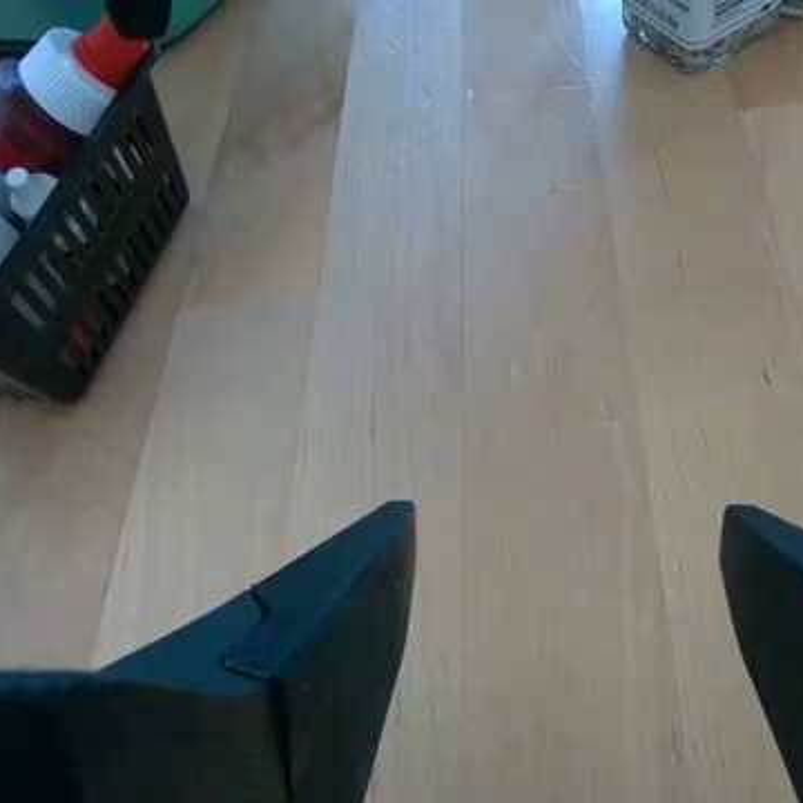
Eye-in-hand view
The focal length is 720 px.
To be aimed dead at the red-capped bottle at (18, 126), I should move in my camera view up.
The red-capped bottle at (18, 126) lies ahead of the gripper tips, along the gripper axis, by 12.2 cm.
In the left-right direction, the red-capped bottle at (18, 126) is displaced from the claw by 14.8 cm left.
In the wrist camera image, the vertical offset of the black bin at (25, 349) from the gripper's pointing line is 0.5 cm up.
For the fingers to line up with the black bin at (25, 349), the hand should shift 13.8 cm left.
